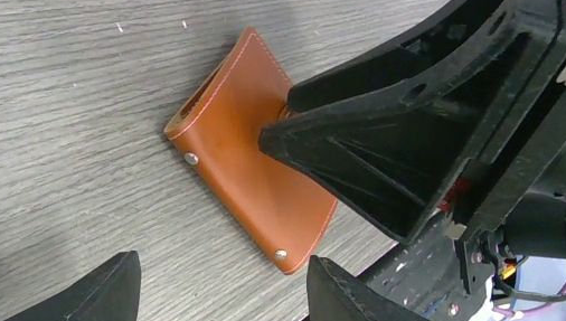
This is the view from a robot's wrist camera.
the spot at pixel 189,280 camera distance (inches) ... 8.7
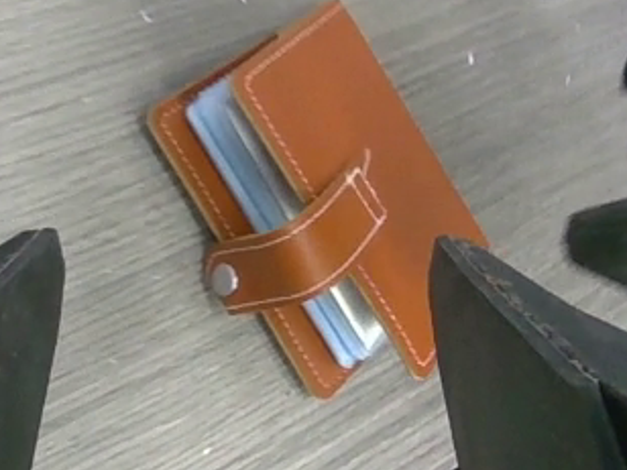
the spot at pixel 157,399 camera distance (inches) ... 10.0
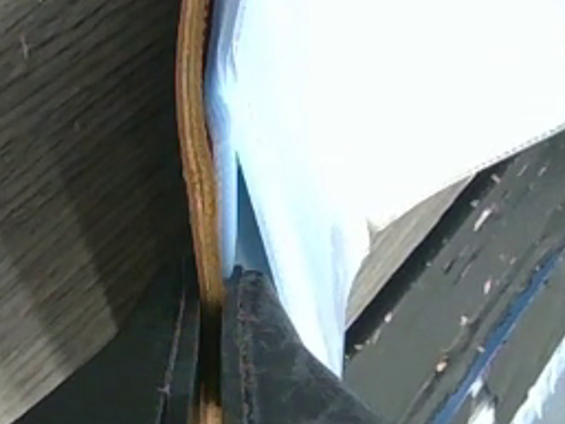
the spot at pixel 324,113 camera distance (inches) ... 7.3
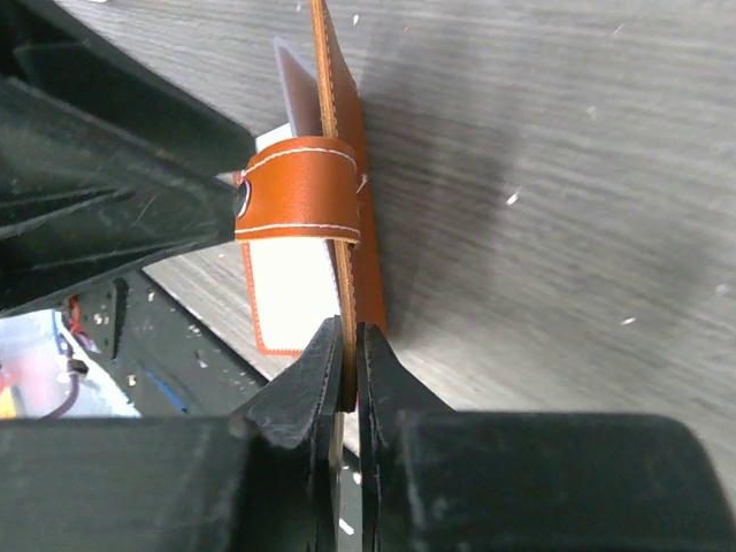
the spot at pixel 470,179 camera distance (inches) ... 6.6
